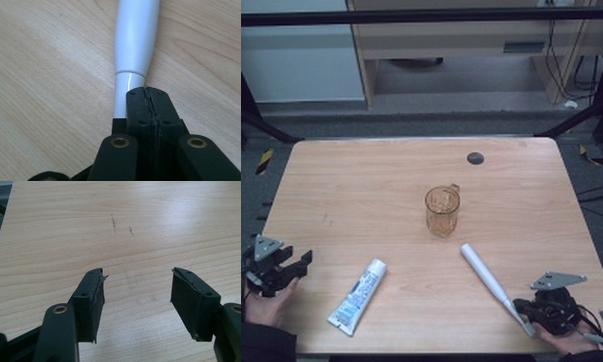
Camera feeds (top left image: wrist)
Please report the distance between the lens and the white handle at (140,18).
Answer:
Somewhere near 131 millimeters.
does the camera sit more than 250 millimeters from point (17,95)
(Y/N)
Answer:
N.
How far are the white handle at (140,18) and point (229,120) from each other?
Answer:
Close to 75 millimeters.
Point (229,120) is how far from the camera?
Answer:
It's roughly 117 millimeters from the lens.
depth of point (126,59)
Answer:
Somewhere near 129 millimeters.
Distance from point (196,59) to point (79,154)?
Answer:
I'd say 86 millimeters.
Let me know the depth of point (115,48).
Answer:
136 millimeters or so.
